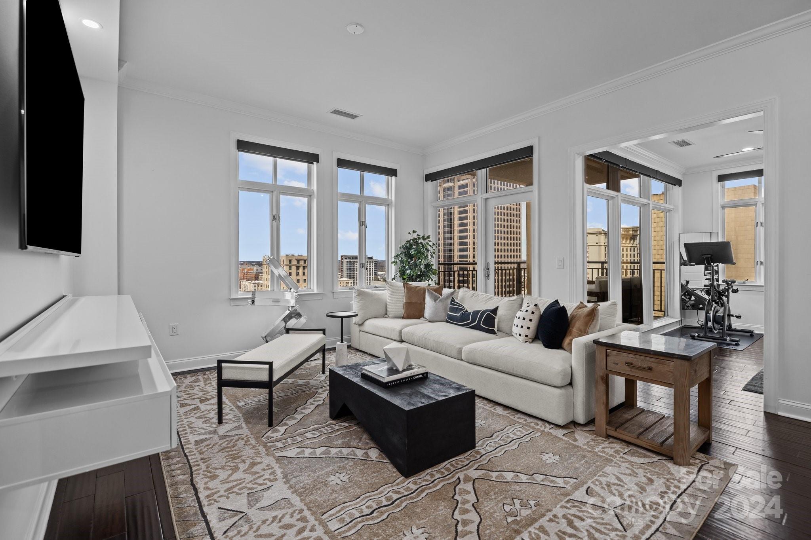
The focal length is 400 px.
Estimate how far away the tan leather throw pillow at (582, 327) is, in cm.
290.0
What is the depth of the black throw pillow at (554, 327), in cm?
294.9
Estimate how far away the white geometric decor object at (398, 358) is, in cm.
255.9
